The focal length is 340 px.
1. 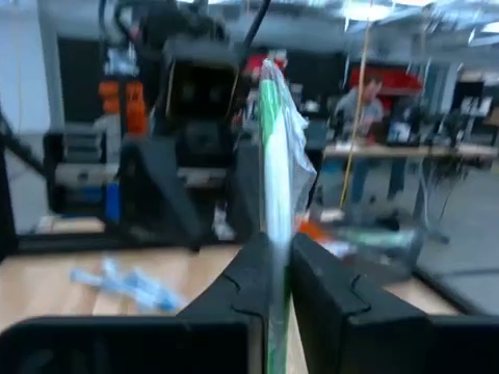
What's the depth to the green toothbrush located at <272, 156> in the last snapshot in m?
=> Around 0.091 meters
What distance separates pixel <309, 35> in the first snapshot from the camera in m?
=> Around 4.835 meters
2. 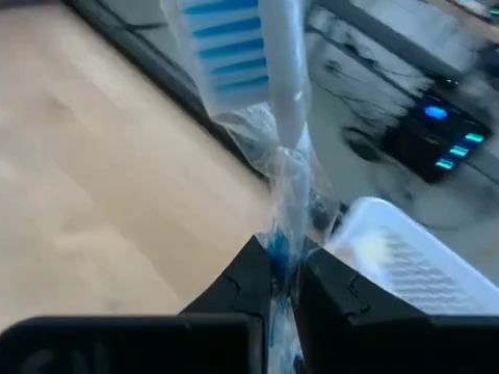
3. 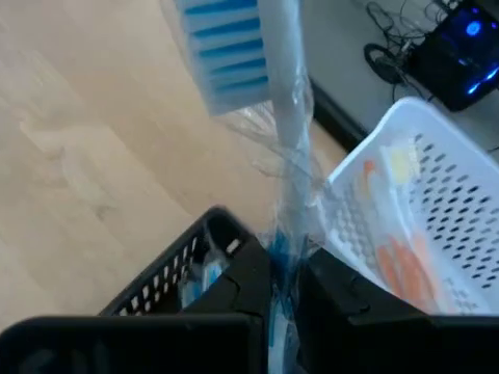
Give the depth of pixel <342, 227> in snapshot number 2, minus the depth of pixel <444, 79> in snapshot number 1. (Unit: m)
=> -4.818 meters
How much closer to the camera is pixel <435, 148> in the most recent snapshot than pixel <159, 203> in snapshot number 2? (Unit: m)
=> 0.063 meters
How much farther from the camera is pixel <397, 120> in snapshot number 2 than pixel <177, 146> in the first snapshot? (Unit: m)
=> 2.075 meters
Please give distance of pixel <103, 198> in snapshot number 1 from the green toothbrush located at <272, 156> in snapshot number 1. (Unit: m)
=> Around 0.159 meters
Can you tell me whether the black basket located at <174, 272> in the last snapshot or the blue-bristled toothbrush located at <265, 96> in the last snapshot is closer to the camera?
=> The blue-bristled toothbrush
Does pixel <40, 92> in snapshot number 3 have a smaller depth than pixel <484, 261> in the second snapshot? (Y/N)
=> Y
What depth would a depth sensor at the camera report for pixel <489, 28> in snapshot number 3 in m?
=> Around 1.825 meters
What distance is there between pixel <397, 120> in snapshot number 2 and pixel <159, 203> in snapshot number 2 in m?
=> Around 2.316 meters
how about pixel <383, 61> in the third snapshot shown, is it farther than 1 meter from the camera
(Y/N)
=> Y
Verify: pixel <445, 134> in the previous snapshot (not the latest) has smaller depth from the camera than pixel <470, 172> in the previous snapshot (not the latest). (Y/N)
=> Y
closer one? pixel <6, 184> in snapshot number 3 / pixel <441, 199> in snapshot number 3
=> Pixel <6, 184> in snapshot number 3
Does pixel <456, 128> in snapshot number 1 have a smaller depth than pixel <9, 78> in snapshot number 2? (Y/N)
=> N
